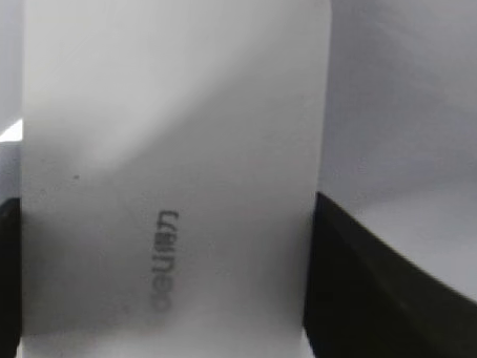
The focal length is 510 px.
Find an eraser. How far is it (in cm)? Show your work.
Location: (175, 77)
Opposite edges: (23, 160), (318, 167)
Span in pixels = sqrt((318 - 23)**2 + (167 - 160)**2) = 295 px
Real span ~ 6.0 cm
Depth = focal length * real span / span in pixels = 510 * 6.0 / 295 = 10.4 cm
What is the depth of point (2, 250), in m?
0.095
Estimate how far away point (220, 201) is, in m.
0.104
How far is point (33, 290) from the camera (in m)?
0.106
